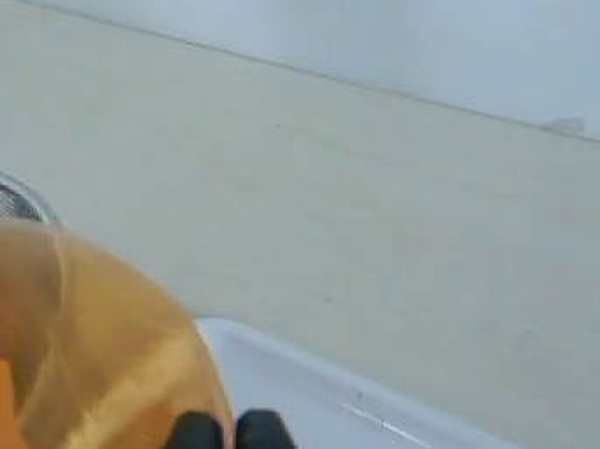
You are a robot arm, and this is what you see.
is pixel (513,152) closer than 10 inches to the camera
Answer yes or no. no
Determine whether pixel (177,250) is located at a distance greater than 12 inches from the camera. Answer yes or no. yes
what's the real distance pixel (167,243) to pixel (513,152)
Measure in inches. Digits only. 7.2
